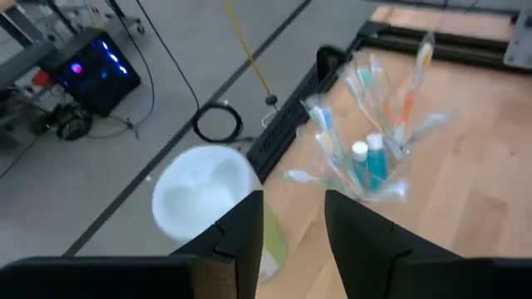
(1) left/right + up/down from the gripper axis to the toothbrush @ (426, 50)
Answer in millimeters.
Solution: 207 right, 62 up
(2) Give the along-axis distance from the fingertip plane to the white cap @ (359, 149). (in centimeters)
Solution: 26.3
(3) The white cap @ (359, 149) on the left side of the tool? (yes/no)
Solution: no
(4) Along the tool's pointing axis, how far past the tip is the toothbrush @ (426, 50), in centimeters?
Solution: 29.9
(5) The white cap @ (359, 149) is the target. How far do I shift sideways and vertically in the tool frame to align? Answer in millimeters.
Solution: 118 right, 70 down
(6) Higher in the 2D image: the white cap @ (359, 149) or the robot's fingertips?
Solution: the white cap @ (359, 149)
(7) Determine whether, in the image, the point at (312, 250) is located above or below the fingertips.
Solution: below
